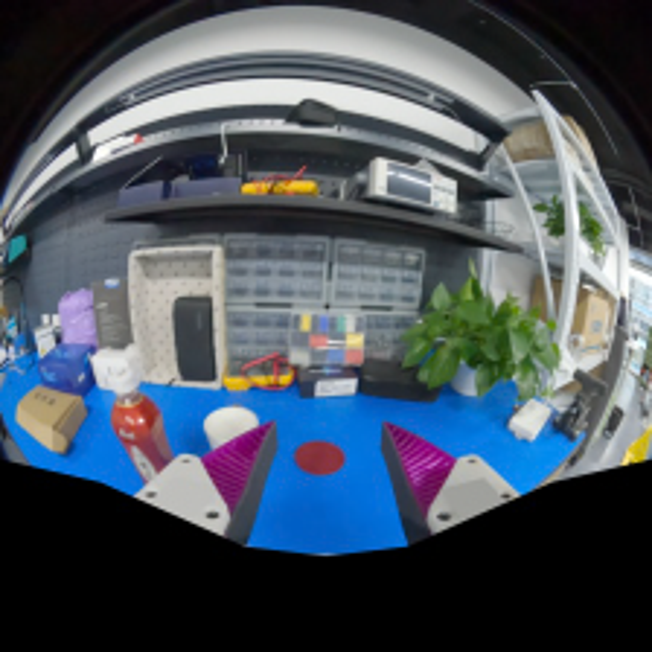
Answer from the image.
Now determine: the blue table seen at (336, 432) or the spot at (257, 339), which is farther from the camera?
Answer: the spot at (257, 339)
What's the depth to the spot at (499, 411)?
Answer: 0.532 m
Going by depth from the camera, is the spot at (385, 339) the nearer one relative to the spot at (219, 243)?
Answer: no
